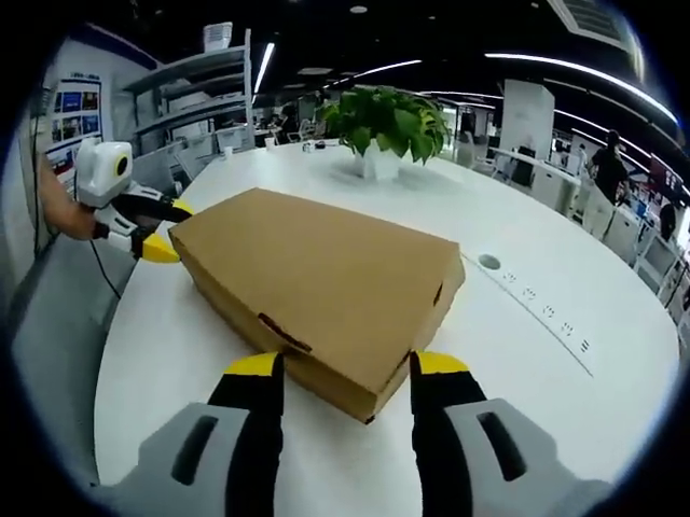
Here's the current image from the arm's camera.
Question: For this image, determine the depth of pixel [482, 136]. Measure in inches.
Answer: Approx. 168.3 inches

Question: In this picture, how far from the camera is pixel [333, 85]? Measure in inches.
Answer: Approx. 211.3 inches

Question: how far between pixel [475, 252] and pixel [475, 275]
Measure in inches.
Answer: Approx. 2.5 inches

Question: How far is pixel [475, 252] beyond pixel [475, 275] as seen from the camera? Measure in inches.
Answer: Approx. 1.8 inches

